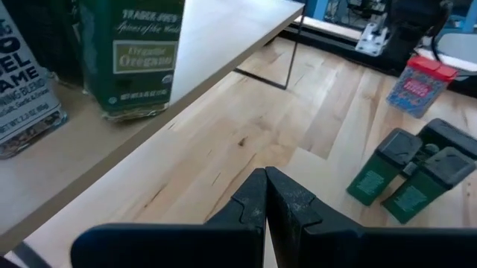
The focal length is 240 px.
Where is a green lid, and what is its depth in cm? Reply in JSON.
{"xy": [449, 166], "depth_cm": 23.6}
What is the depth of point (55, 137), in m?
0.14
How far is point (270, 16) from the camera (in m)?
0.30
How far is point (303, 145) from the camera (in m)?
0.36
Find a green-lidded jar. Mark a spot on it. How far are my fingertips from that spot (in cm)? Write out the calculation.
Where the fingertips would meet: at (262, 178), depth ≈ 11.0 cm
Green-lidded jar: at (398, 148), depth ≈ 24.7 cm
Forward = object depth - fingertip depth = 24.7 - 11.0 = 13.7 cm
Right of the fingertips ≈ 15.4 cm
Down from the fingertips ≈ -0.6 cm
Straight-line distance = sqrt(forward^2 + right^2 + down^2) = sqrt(13.7^2 + 15.4^2 + (-0.6)^2) = 20.6 cm
